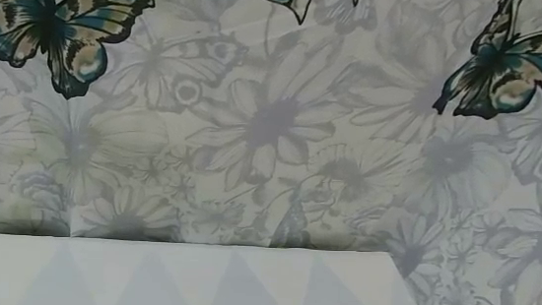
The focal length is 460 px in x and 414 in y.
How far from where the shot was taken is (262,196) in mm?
761

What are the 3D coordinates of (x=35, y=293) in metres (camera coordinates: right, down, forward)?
(-0.350, 0.232, 0.610)

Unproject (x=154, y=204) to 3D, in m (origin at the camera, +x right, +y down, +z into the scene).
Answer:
(-0.187, 0.090, 0.738)

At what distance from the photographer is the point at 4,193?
678 millimetres

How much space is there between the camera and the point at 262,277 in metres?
0.777

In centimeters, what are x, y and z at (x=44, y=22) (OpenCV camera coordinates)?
(-25.1, -16.6, 50.2)

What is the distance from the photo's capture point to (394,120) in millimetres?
705

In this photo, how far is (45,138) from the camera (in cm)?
62.5

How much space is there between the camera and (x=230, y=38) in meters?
0.551

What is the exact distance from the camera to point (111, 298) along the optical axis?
2.131 ft

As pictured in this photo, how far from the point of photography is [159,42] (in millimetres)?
561

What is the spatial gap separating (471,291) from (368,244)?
0.227m

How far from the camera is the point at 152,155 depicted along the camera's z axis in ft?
2.206
